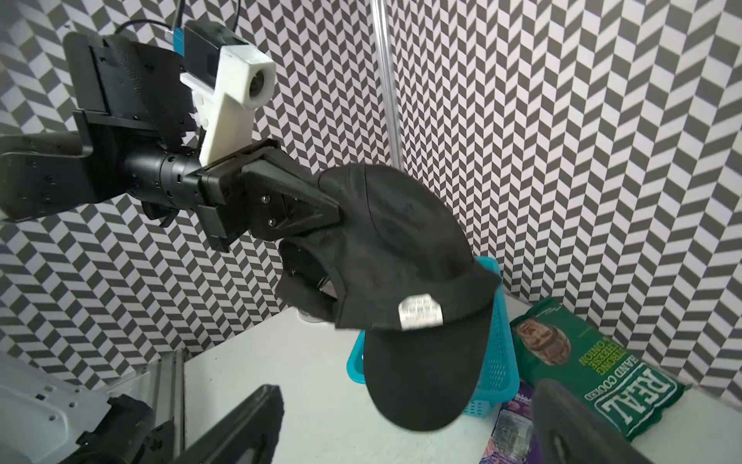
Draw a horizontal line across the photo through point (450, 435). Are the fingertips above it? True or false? True
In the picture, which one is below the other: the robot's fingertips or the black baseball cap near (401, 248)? The robot's fingertips
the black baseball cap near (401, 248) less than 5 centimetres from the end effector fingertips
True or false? False
